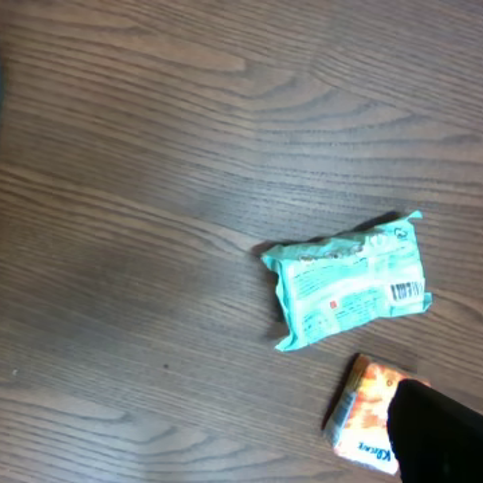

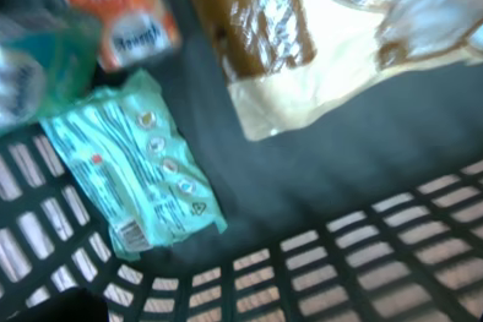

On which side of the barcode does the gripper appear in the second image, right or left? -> right
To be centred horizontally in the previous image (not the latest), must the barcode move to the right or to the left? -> left
